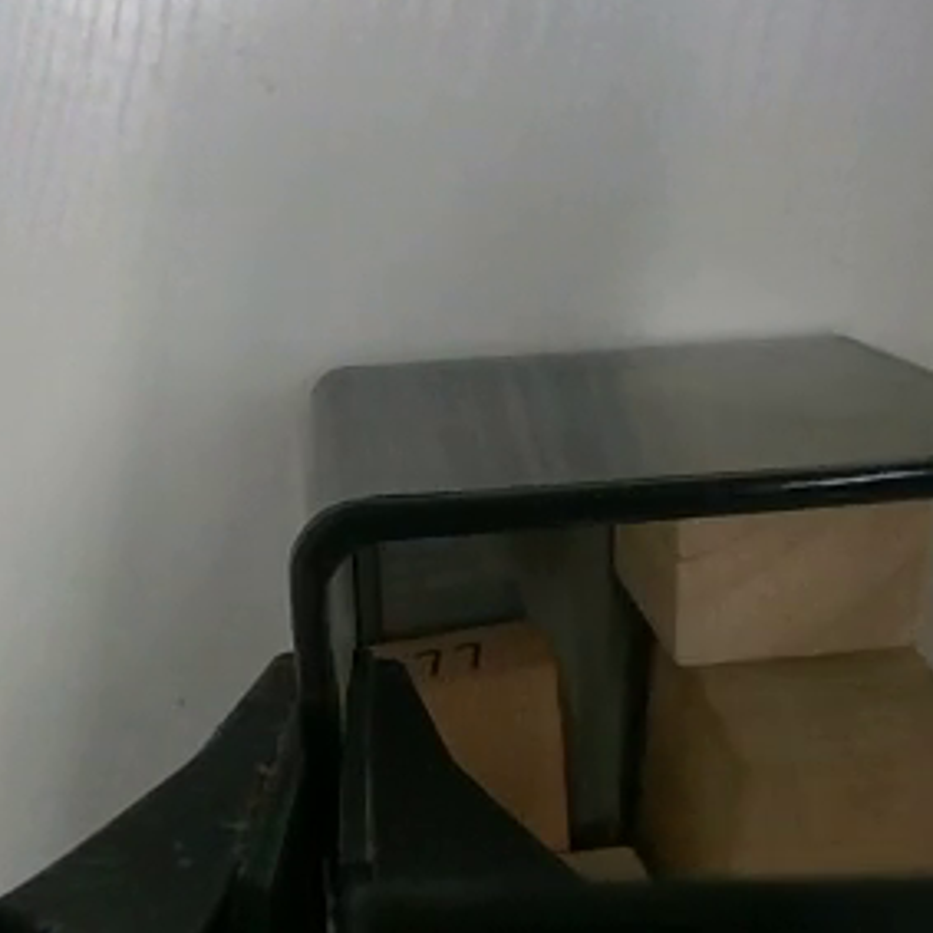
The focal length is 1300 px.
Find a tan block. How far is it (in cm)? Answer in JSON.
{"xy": [819, 581], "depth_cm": 14.1}
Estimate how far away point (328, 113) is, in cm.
15.3
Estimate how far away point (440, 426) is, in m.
0.14
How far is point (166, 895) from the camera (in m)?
0.08
